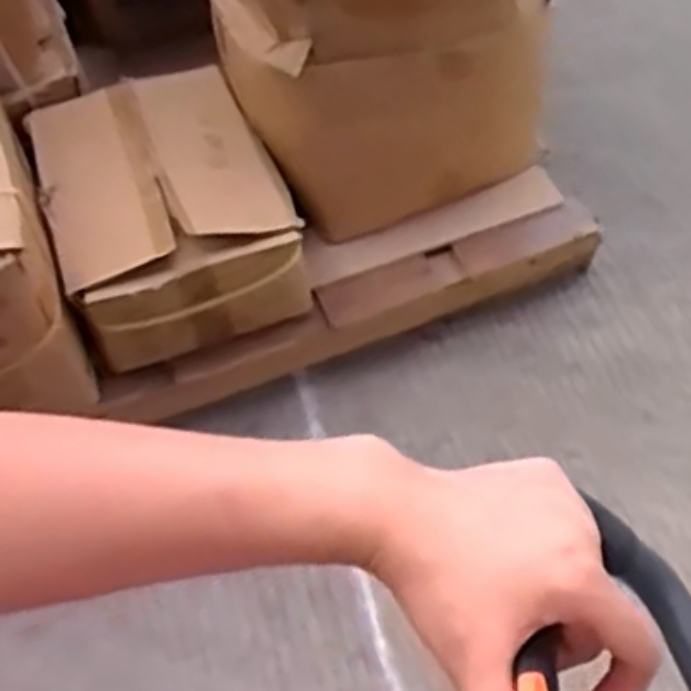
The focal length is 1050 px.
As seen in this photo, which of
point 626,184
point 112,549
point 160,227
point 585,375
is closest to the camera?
point 112,549

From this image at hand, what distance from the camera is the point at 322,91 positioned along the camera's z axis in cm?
149.0

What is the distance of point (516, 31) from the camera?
58.18 inches

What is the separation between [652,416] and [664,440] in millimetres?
46

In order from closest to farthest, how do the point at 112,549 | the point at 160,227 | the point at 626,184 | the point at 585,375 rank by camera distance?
1. the point at 112,549
2. the point at 160,227
3. the point at 585,375
4. the point at 626,184

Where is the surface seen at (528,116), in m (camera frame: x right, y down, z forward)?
(0.286, -0.360, 1.609)

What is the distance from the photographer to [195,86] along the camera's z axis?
163.2 centimetres

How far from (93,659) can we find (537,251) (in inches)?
33.81

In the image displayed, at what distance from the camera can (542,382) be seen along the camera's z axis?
162.2 centimetres

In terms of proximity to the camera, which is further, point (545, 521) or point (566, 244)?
point (566, 244)

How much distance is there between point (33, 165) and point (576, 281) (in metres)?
0.88

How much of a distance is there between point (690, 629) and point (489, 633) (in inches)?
6.69

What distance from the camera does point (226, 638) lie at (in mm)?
1476

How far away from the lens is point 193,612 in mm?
1493

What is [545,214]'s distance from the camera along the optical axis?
169.0 centimetres

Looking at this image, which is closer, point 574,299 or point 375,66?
point 375,66

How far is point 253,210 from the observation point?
1.60 m

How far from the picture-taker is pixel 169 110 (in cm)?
159.8

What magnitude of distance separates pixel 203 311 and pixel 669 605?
1.06m

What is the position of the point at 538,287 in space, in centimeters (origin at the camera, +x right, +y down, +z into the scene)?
(32.5, -9.7, 174.7)

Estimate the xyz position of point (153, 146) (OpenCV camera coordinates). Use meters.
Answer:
(-0.282, -0.299, 1.612)

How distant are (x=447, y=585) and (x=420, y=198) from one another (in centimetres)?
127.4

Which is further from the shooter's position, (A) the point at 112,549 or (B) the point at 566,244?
(B) the point at 566,244
